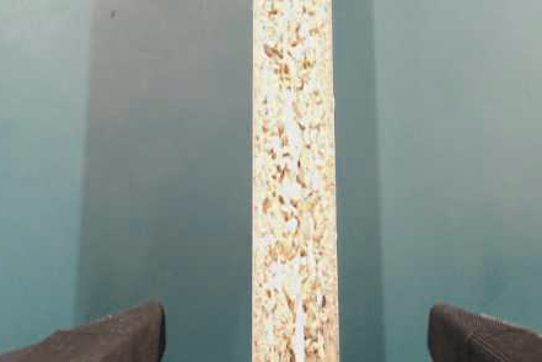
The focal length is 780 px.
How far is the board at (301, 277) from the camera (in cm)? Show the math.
Real span ≈ 1.5 cm
Edge pixels: (252, 277), (338, 277)
Span in the image = 338 - 252 = 86 px
Depth = focal length × real span / span in the image = 780 × 1.5 / 86 = 13.6 cm
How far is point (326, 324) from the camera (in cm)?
13.3
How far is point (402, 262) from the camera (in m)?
0.193
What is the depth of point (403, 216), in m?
0.196
